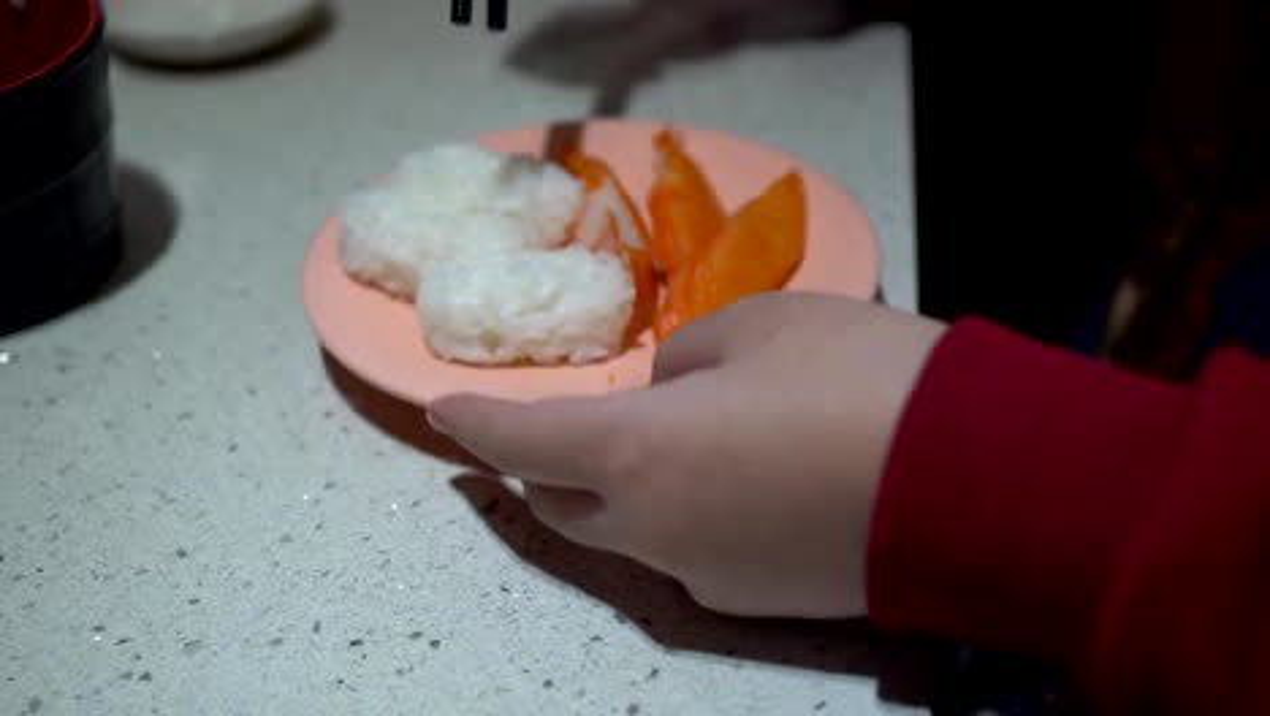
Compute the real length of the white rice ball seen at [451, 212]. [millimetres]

68

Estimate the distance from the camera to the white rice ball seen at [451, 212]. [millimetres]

602

